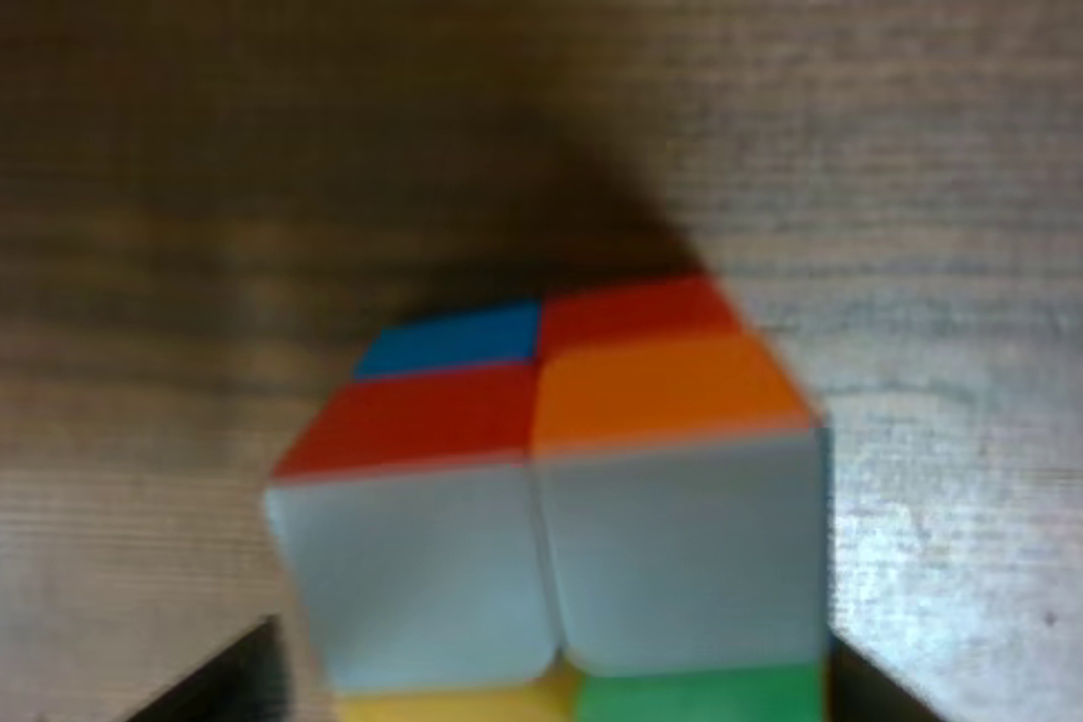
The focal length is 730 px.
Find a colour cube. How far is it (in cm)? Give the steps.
Location: (551, 511)
Opposite edges: (277, 539), (827, 539)
Size in pixels = 827 - 277 = 550 px
True size ≈ 4.9 cm
Depth = focal length × true size / size in pixels = 730 × 4.9 / 550 = 6.5 cm
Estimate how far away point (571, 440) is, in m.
0.063
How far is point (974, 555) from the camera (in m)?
0.119
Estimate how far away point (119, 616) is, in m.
0.140
